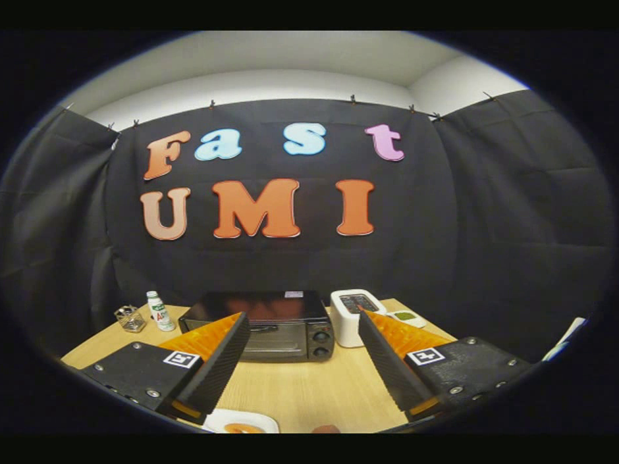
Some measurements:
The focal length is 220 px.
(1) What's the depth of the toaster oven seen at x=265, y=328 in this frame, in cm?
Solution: 41.7 centimeters
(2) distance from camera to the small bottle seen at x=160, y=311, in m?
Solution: 0.523 meters
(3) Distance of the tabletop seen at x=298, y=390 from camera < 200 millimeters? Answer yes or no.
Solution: No
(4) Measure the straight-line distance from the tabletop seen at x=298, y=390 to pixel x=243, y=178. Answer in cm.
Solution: 89.6 centimeters
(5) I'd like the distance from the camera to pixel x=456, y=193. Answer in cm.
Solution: 97.9 centimeters
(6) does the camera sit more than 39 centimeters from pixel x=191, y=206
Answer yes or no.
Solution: Yes
